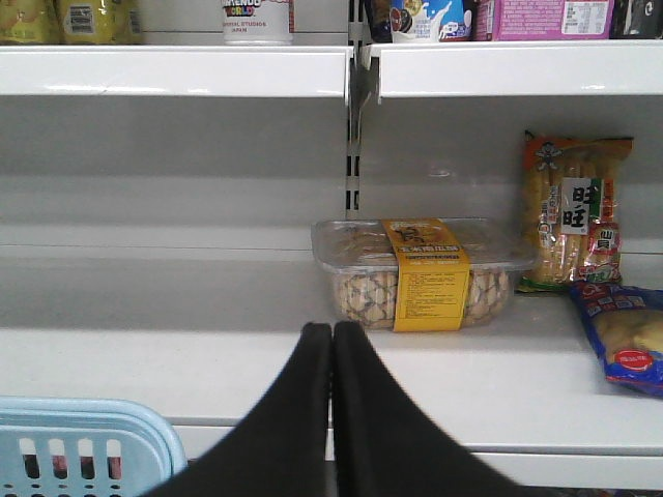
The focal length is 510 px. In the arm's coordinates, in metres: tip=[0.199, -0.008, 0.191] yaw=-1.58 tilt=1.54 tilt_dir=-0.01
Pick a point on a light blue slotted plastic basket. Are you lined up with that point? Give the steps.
Light blue slotted plastic basket: pixel (65, 447)
Going straight down, the gripper lands: below the image
Error right in the image ≈ -0.157 m
Error up in the image ≈ 0.140 m
Image right, in the arm's axes = (cos(yaw), sin(yaw)) = (cos(-1.58), sin(-1.58)) = (-0.009, -1.000)
Image up, in the arm's axes = (-sin(yaw), cos(yaw)) = (1.000, -0.009)
Move = error right × image right + error up × image up = -0.157 × (-0.009, -1.000) + 0.140 × (1.000, -0.009) = (0.141, 0.156) m
New position = tip + move = (0.199, -0.008) + (0.141, 0.156) = (0.340, 0.148) m
Length of the move = √(0.141² + 0.156²) = 0.210 m
Lined up (within 0.02 m)? 0.210 ≥ 0.02, so no
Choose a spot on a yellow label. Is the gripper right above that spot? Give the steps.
Yellow label: pixel (433, 263)
Going straight down, the gripper lands: below the image
Error right in the image ≈ 0.109 m
Error up in the image ≈ 0.362 m
Image right, in the arm's axes = (cos(yaw), sin(yaw)) = (cos(-1.58), sin(-1.58)) = (-0.009, -1.000)
Image up, in the arm's axes = (-sin(yaw), cos(yaw)) = (1.000, -0.009)
Move = error right × image right + error up × image up = 0.109 × (-0.009, -1.000) + 0.362 × (1.000, -0.009) = (0.361, -0.112) m
New position = tip + move = (0.199, -0.008) + (0.361, -0.112) = (0.560, -0.120) m
Length of the move = √(0.361² + (-0.112)²) = 0.378 m
Lined up (within 0.02 m)? 0.378 ≥ 0.02, so no
